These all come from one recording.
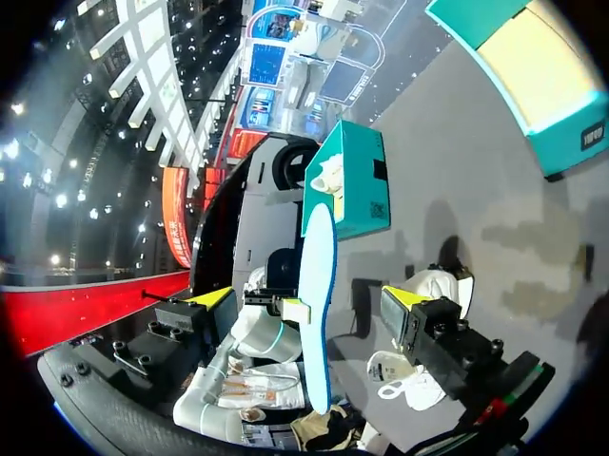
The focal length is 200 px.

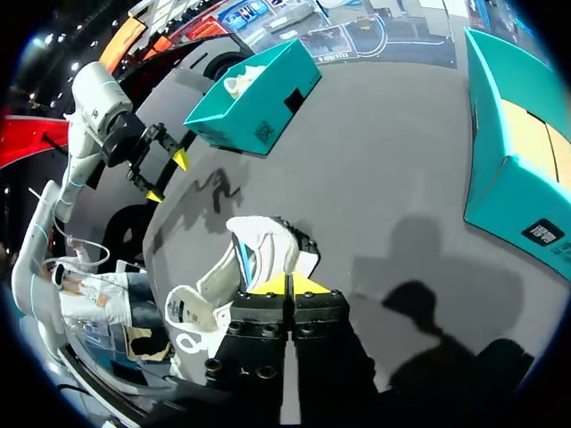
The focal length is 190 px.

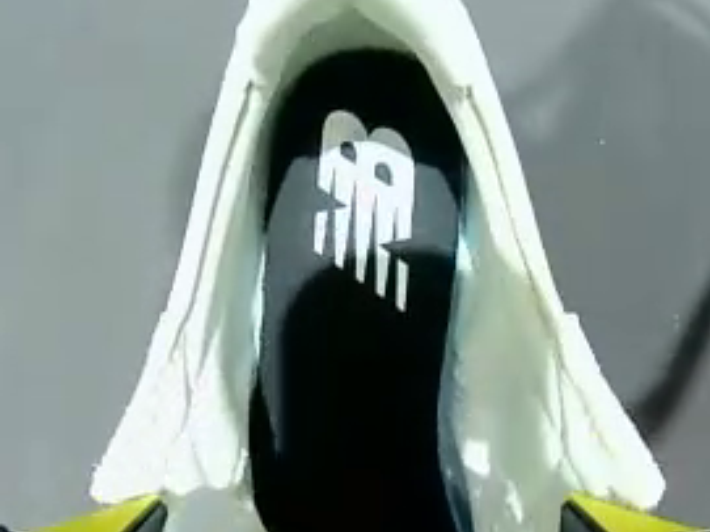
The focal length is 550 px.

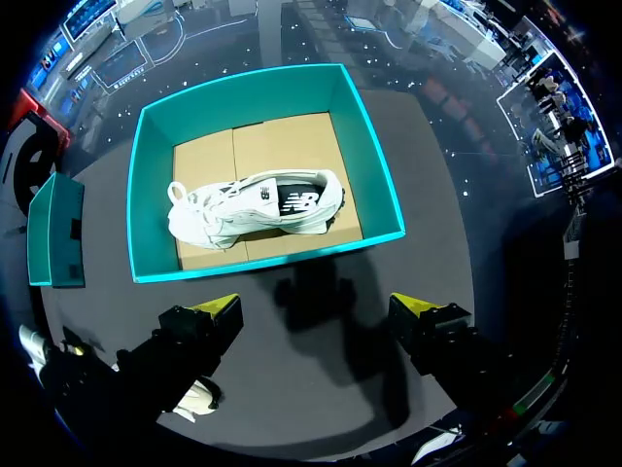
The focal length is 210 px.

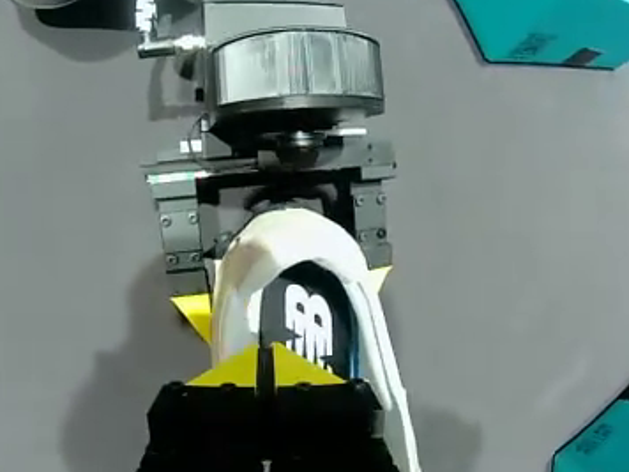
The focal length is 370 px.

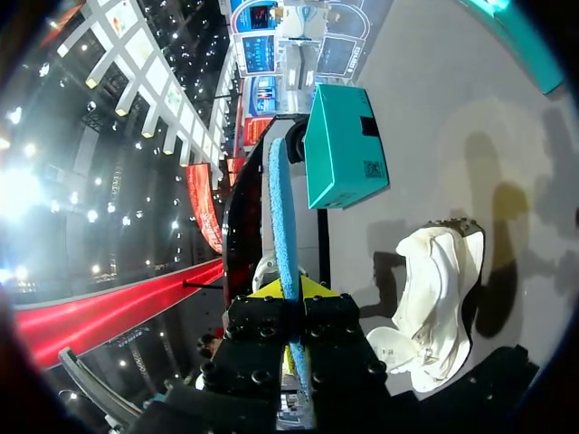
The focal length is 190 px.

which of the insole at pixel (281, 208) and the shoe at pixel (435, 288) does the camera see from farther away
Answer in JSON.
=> {"answer": "shoe"}
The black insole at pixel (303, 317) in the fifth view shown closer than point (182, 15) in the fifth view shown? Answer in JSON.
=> {"answer": true}
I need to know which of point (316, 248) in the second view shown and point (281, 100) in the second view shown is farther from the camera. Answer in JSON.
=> {"answer": "point (281, 100) in the second view shown"}
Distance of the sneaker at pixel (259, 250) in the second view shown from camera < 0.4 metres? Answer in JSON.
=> {"answer": true}
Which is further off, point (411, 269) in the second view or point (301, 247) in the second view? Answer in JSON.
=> {"answer": "point (301, 247) in the second view"}
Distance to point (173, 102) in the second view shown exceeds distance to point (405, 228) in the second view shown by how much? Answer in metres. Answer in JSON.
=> {"answer_m": 1.63}
